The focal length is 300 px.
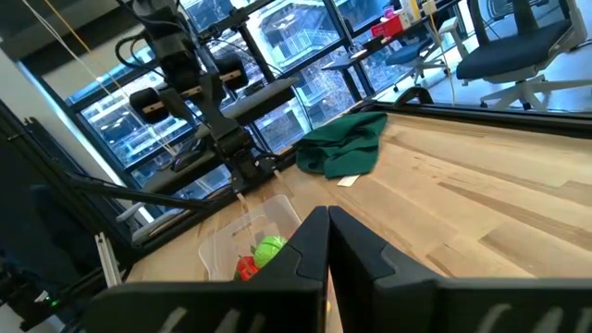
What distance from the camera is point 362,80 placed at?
11.188ft

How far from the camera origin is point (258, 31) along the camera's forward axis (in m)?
3.321

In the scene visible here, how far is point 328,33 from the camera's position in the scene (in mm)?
3448

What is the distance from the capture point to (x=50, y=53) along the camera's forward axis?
9.743 feet

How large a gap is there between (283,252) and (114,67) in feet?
12.487

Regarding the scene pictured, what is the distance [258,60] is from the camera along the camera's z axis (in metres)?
1.509

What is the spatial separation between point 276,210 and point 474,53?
2146 millimetres

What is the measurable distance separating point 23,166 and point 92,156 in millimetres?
2999

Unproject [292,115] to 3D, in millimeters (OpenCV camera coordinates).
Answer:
(-77, -583, 3291)

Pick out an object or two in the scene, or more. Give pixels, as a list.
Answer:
- tupperware (227,242)

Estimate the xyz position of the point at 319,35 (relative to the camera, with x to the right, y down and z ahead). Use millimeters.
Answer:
(228, -1528, 3434)

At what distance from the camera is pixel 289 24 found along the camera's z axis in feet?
10.993

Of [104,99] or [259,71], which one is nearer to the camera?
[259,71]

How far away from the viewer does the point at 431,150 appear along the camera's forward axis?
1.604 ft

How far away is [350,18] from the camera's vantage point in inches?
134.45

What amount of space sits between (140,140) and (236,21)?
8.448 feet

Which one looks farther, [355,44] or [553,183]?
[355,44]

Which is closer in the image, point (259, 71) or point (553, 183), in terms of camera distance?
point (553, 183)
